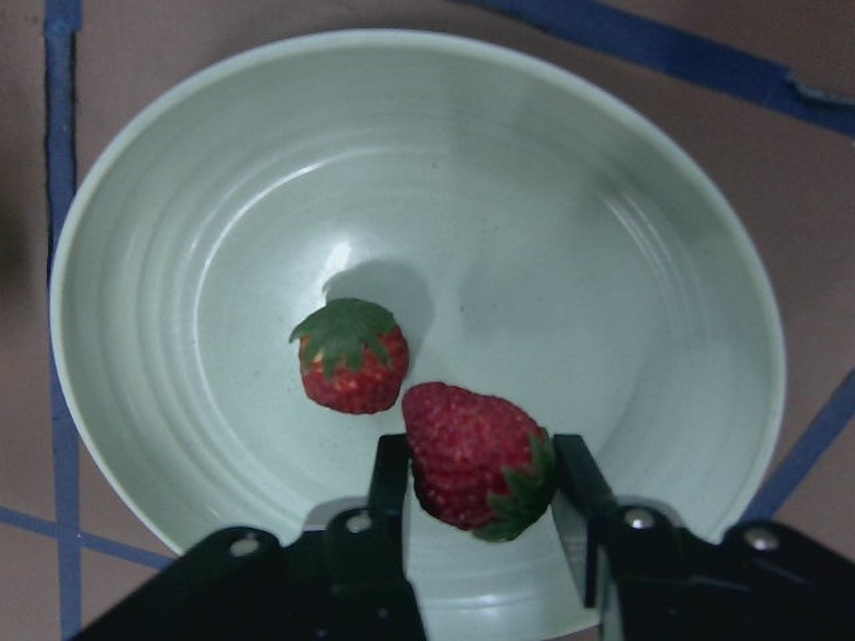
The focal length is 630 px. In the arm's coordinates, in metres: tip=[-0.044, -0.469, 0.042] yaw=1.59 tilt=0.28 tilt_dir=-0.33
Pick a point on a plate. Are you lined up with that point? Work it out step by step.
Plate: at (563, 267)
Spot straight below the gripper: (483, 470)
Error right in the picture ≈ 0.019 m
Error up in the picture ≈ 0.042 m
Picture right, in the arm's axes = (cos(yaw), sin(yaw)) = (cos(1.59), sin(1.59)) = (-0.019, 1.000)
Picture up, in the arm's axes = (-sin(yaw), cos(yaw)) = (-1.000, -0.019)
Move = error right · picture right + error up · picture up = 0.019 · (-0.019, 1.000) + 0.042 · (-1.000, -0.019) = (-0.042, 0.018) m
Goal = tip + move = (-0.044, -0.469) + (-0.042, 0.018) = (-0.086, -0.451) m
Length of the move = √((-0.042)² + 0.018²) = 0.046 m
Lined up (within 0.02 m)? 0.046 ≥ 0.02, so no
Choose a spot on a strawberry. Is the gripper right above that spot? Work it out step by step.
Strawberry: at (482, 454)
Spot straight below the gripper: (483, 470)
Error right in the picture ≈ 0.000 m
Error up in the picture ≈ 0.017 m
Picture right, in the arm's axes = (cos(yaw), sin(yaw)) = (cos(1.59), sin(1.59)) = (-0.019, 1.000)
Picture up, in the arm's axes = (-sin(yaw), cos(yaw)) = (-1.000, -0.019)
Move = error right · picture right + error up · picture up = 0.000 · (-0.019, 1.000) + 0.017 · (-1.000, -0.019) = (-0.017, 0.000) m
Goal = tip + move = (-0.044, -0.469) + (-0.017, 0.000) = (-0.061, -0.469) m
Length of the move = √((-0.017)² + 0.000²) = 0.017 m
Lined up (within 0.02 m)? 0.017 < 0.02, so yes
